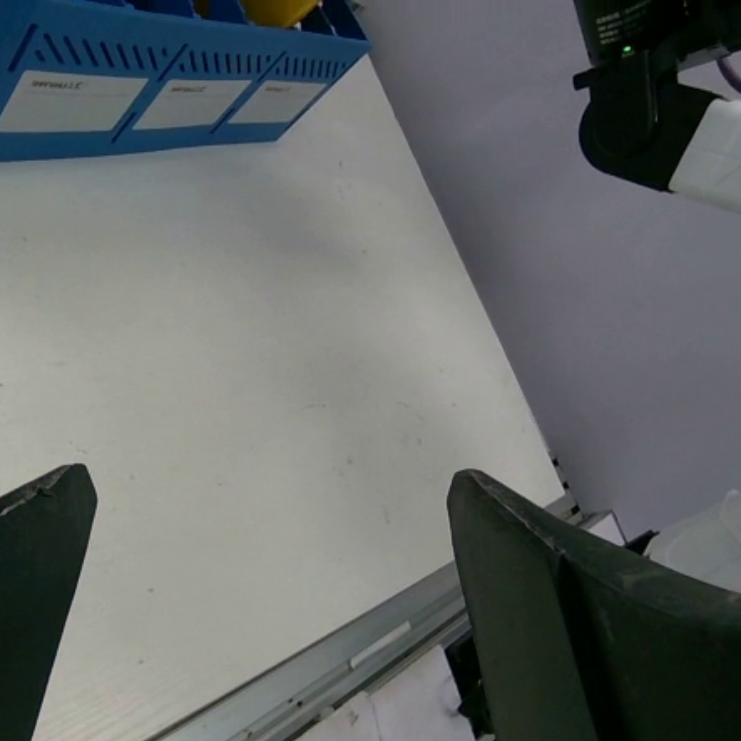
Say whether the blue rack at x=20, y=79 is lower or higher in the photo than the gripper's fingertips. higher
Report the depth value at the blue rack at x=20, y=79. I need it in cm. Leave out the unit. 34.0
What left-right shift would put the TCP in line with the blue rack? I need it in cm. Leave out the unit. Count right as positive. -13.8
